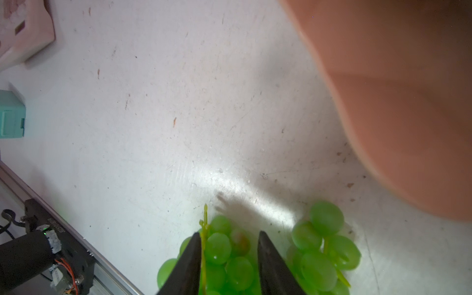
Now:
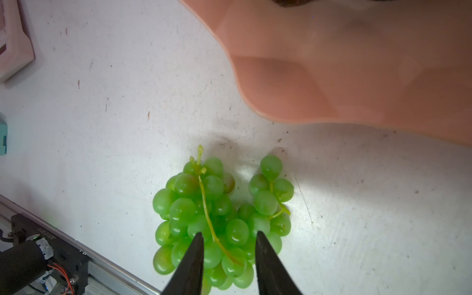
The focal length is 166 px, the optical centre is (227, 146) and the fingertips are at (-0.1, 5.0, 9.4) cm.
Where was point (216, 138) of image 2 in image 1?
[258, 165]
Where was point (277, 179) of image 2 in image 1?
[335, 236]
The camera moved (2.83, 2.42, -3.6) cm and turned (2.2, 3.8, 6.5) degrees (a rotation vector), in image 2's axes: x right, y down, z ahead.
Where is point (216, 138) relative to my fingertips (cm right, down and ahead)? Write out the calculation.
In image 1: (258, 165)
Lens distortion: small
Corrected for the turn = (258, 165) rotated by (-2.2, -3.8, -6.5) degrees = (249, 168)
Disparity in x = 249 - 216 = 33 px
Pixels from centre = 249 - 227 = 22 px
Depth = (focal length * move right - pixels from centre * move ahead) / disparity = (166 * 2.83 - 22 * (-3.6)) / 33 = (469.78 - (-79.2)) / 33 = 548.98 / 33 = 16.6 cm
Right of the camera = (x - centre x) * depth / focal length = (216 - 227) * 16.6 / 166 = -1.1 cm
Down from the camera = (y - centre y) * depth / focal length = (138 - 146) * 16.6 / 166 = -0.8 cm
From the fingertips = (right, down, depth) - fingertips = (-1.1, -0.8, 16.6) - (-0.1, 5.0, 9.4) = (-1.0, -5.8, 7.2) cm
Is that point where the fingertips would close? no
